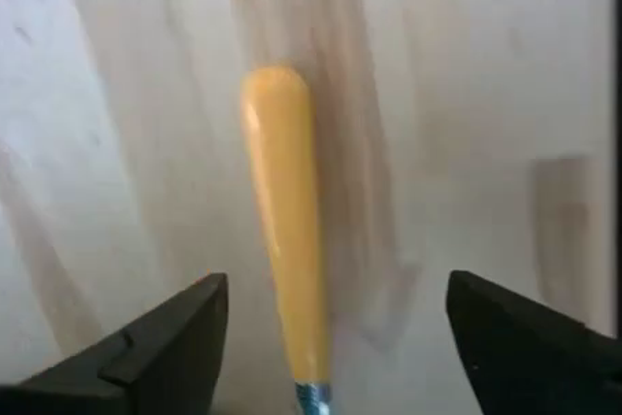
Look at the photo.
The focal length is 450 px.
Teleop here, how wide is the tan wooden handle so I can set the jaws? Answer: roughly 0.016 m
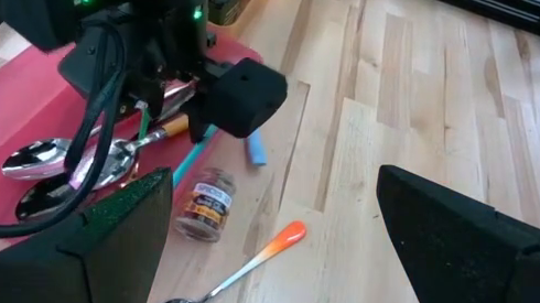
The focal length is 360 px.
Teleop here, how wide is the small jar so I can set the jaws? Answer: roughly 0.036 m
